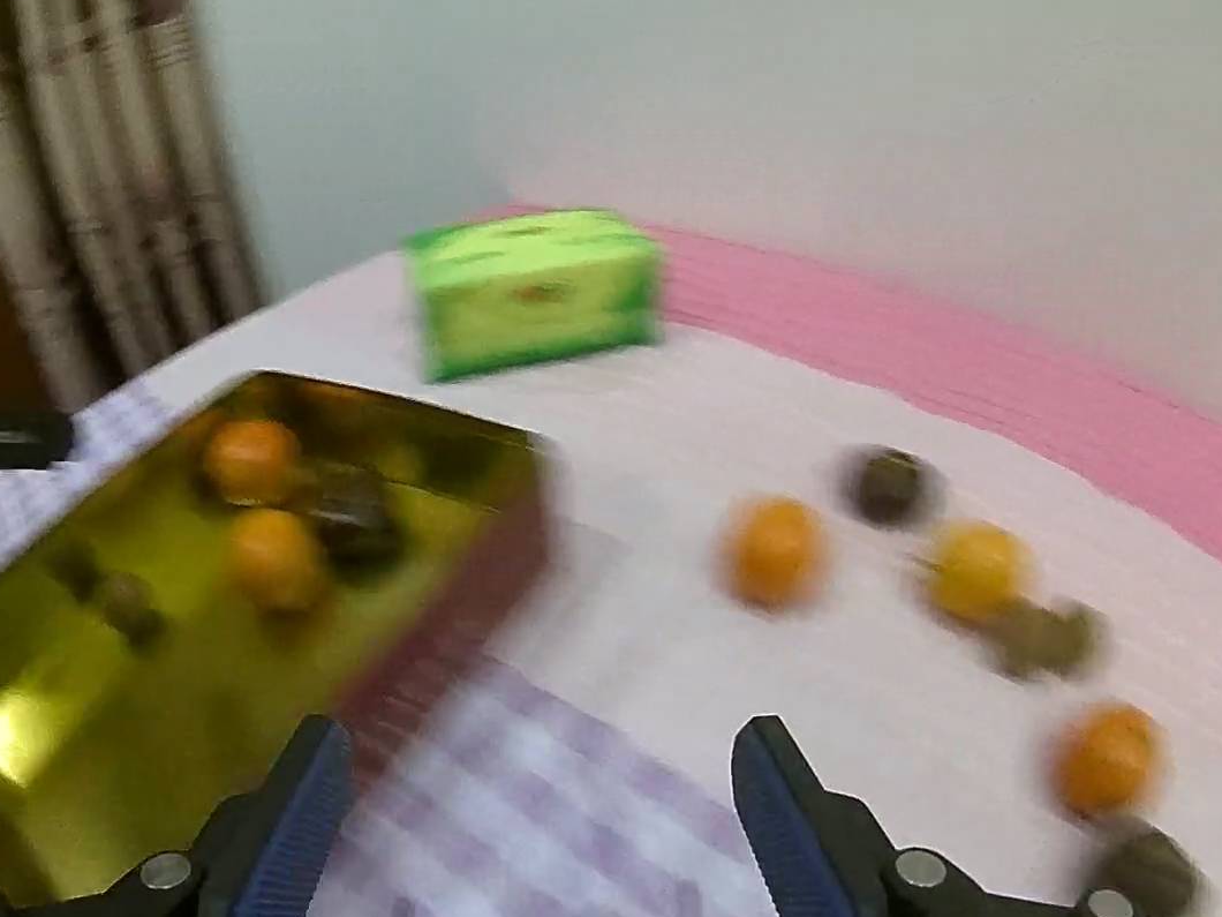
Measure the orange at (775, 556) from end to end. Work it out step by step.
True size ≈ 3.8 cm
Edge pixels: (775, 498), (775, 607)
Apparent size = 607 − 498 = 109 px
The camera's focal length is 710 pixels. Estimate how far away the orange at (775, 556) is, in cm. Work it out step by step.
Depth = focal length × true size / apparent size = 710 × 3.8 / 109 = 24.8 cm
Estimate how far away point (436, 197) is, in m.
0.727
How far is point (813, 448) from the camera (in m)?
0.313
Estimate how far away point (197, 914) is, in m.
0.067
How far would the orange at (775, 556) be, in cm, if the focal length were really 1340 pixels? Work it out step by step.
Depth = focal length × true size / apparent size = 1340 × 3.8 / 109 = 46.7 cm
